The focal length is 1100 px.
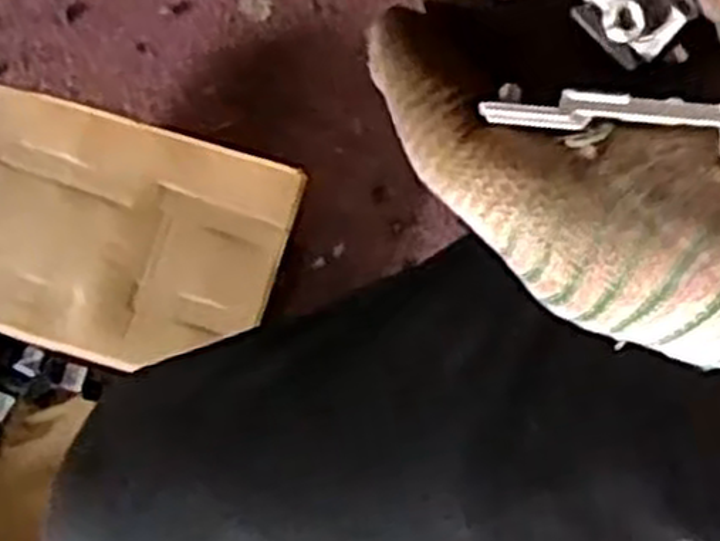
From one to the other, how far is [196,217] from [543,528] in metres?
0.585

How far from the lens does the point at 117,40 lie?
3.068 feet

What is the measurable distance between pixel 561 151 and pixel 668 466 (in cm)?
11.3

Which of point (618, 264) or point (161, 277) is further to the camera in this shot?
point (161, 277)

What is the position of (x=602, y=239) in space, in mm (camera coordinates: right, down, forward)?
(52, -7, 229)

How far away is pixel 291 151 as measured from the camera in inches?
34.44

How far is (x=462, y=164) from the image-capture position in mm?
238

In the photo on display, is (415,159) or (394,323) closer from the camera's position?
(415,159)

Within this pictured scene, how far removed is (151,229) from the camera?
0.862m

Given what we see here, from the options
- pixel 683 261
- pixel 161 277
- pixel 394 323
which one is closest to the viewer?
pixel 683 261

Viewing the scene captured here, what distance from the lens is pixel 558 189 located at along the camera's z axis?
0.232 m

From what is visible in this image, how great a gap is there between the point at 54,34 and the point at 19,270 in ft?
0.707

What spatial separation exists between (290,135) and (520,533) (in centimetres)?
60.2

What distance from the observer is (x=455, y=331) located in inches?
13.82

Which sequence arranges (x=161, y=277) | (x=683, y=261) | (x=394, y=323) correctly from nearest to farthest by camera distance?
(x=683, y=261) → (x=394, y=323) → (x=161, y=277)

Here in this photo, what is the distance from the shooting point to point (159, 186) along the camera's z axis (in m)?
0.863

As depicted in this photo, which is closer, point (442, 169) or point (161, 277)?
point (442, 169)

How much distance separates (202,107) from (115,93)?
7.6 centimetres

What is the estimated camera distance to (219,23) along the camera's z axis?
3.026 ft

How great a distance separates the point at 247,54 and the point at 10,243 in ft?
0.779

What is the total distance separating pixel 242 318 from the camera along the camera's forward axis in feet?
2.743

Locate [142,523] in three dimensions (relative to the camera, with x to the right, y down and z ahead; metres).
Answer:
(-0.071, 0.083, 0.372)

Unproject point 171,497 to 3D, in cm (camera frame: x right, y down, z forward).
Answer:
(-6.1, 7.4, 36.9)
